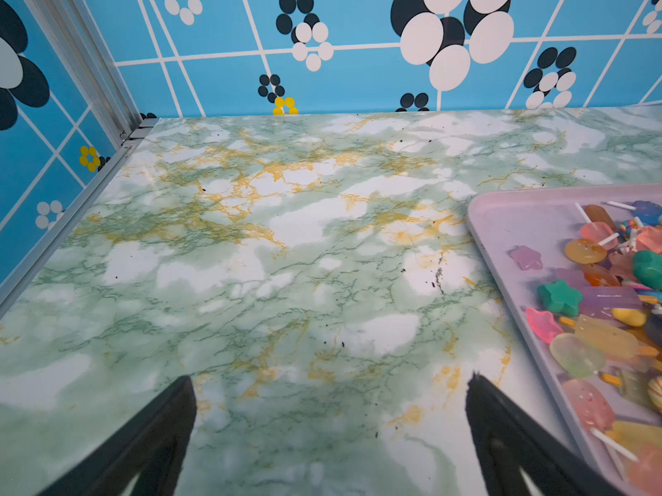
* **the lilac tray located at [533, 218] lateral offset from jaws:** 18.6 centimetres to the right.
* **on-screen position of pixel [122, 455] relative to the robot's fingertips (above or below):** Below.
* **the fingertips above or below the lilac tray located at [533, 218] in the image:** Below.
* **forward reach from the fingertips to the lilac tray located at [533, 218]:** 16.6 centimetres.
